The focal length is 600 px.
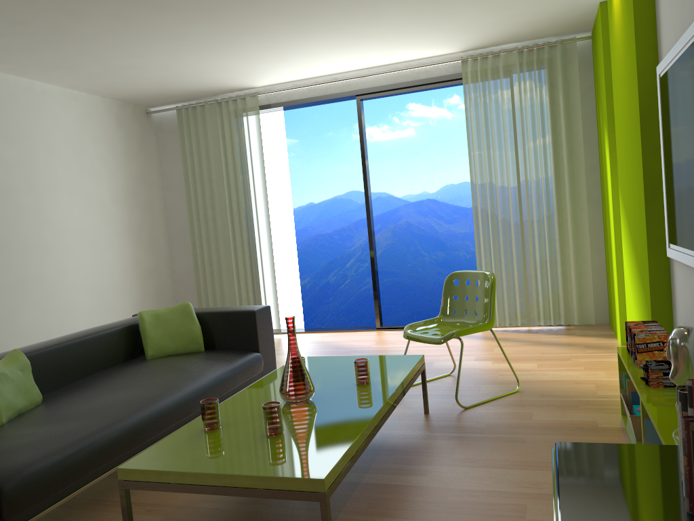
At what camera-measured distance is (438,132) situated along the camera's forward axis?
1200cm

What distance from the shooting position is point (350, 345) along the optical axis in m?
5.65

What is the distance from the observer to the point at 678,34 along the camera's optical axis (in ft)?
8.53

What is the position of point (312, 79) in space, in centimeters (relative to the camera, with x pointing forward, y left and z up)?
(616, 35, 185)

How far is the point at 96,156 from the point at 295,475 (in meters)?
4.90

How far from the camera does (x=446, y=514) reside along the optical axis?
2.32 m

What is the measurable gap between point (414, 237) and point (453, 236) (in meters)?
0.78

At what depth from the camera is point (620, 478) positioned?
1.24 m

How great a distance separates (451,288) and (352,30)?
7.13ft

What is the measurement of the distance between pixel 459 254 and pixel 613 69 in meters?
8.16

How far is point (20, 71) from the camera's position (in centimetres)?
497

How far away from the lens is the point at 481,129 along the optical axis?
567cm

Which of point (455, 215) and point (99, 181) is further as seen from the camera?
point (455, 215)

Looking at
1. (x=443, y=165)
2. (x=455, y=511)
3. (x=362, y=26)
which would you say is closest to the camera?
(x=455, y=511)

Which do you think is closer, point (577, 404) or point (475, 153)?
point (577, 404)

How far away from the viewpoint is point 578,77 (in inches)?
209

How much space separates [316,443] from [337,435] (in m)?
0.10

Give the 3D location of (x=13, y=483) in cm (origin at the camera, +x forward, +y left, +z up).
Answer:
(218, 121, -81)

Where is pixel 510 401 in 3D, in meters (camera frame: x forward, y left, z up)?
(3.61, -0.98, -0.84)

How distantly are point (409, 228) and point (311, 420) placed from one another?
32.7 feet

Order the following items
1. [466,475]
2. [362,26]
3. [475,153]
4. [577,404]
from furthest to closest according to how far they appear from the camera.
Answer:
1. [475,153]
2. [362,26]
3. [577,404]
4. [466,475]

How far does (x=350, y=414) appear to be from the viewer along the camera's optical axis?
2.55 metres

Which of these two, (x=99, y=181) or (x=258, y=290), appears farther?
(x=258, y=290)
